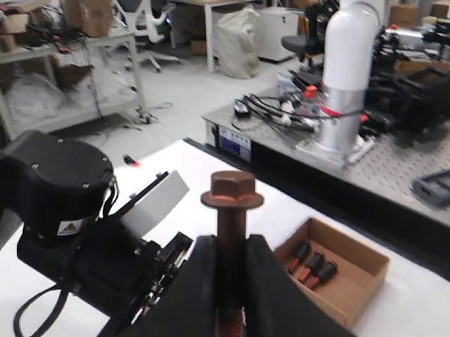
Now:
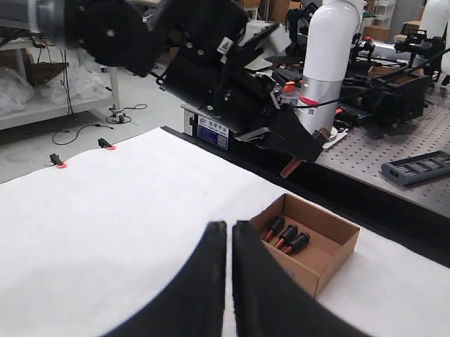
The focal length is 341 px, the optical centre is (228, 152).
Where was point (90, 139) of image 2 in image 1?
[119, 142]
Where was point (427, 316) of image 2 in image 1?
out of view
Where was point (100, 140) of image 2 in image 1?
[124, 157]
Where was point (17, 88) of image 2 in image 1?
[48, 94]
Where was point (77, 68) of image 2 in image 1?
[102, 69]
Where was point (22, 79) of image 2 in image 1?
[51, 85]
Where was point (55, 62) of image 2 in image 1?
[81, 65]
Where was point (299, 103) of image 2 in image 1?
[321, 113]
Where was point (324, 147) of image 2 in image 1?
[350, 159]
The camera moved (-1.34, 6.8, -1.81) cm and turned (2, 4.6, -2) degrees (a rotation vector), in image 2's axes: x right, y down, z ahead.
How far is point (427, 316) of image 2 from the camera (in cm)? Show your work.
Match in image 1: out of view, so can't triangulate
Depth ≈ 49.0 cm
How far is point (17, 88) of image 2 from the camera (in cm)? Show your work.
Match in image 1: (48, 94)
Lens distortion: small
Corrected for the turn = (48, 94) rotated by (-2, -4.6, 2) degrees = (15, 97)
Shift in y = 97 − 88 = 9 px, too small to triangulate
Depth ≈ 243.0 cm
